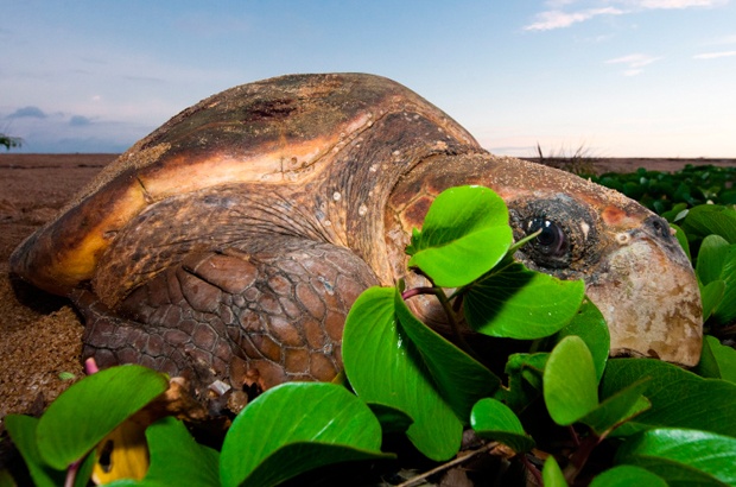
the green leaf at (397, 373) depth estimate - 32.8 cm.
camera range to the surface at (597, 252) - 48.0 cm.
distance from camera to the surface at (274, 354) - 42.3 cm.
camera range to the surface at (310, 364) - 42.5 cm.
